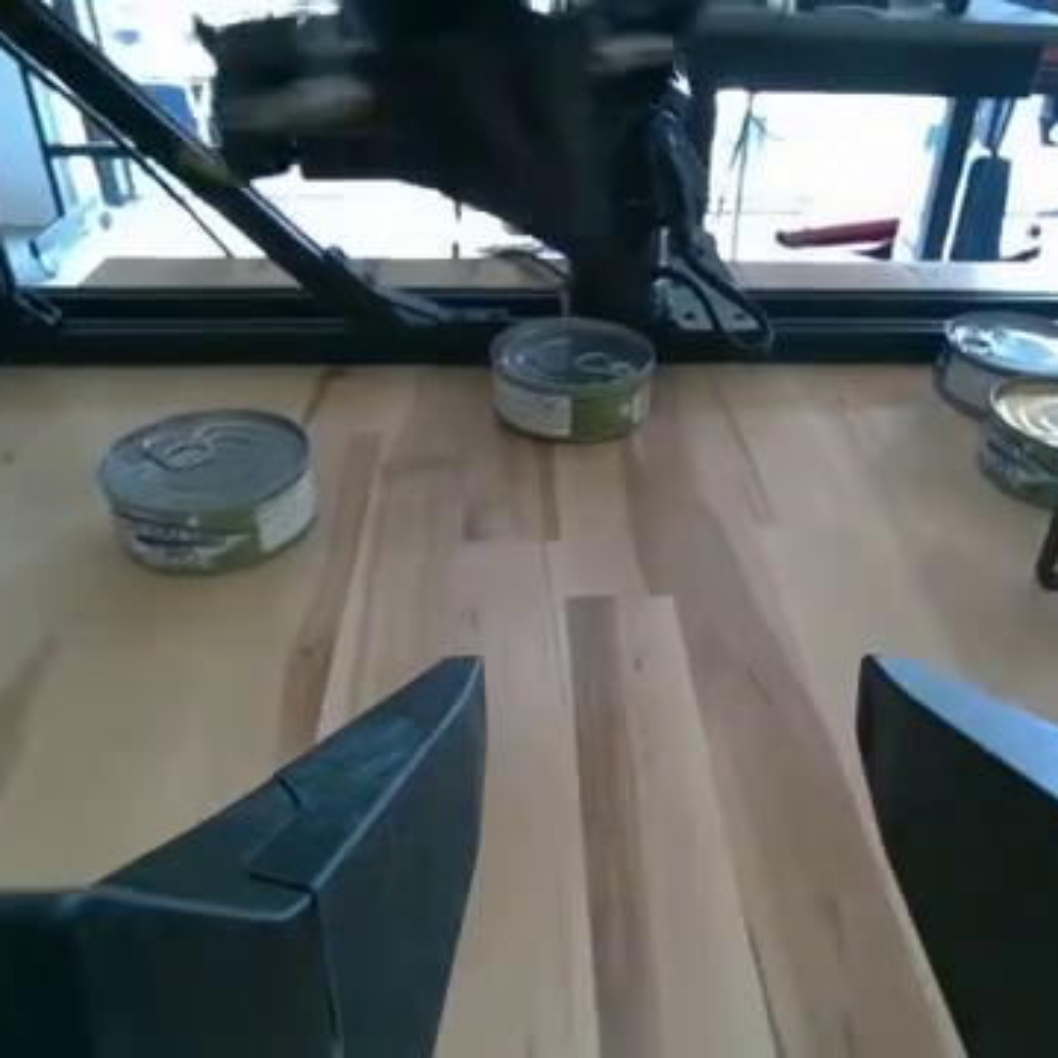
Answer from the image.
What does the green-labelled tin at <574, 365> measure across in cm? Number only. 7.9
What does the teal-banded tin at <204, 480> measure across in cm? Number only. 8.1
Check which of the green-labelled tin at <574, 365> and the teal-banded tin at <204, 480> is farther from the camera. green-labelled tin
